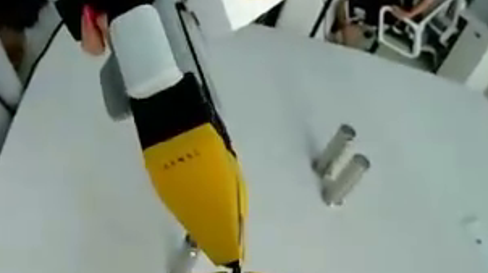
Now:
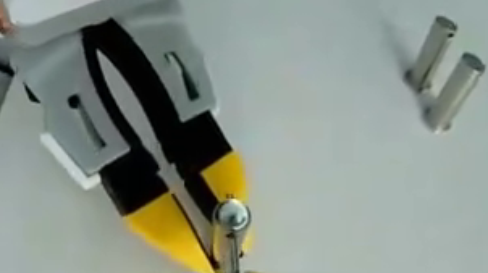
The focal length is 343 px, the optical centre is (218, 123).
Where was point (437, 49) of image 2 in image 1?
[338, 148]
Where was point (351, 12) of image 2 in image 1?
[279, 108]
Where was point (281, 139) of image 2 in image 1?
hidden
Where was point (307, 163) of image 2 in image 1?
hidden
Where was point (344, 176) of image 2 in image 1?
[259, 230]
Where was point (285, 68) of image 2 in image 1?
hidden
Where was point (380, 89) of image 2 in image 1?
[291, 172]
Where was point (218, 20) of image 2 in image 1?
hidden
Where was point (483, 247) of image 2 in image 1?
out of view
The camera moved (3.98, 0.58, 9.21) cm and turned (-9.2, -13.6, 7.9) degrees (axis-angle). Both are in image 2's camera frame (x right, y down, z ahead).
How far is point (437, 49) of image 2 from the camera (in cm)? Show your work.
Same point in image 1: (338, 148)
Lens distortion: too large to triangulate
Depth by eye ≈ 22.1 cm
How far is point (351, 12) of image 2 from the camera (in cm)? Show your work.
Same point in image 1: (279, 108)
Lens distortion: too large to triangulate
Depth by eye ≈ 31.9 cm
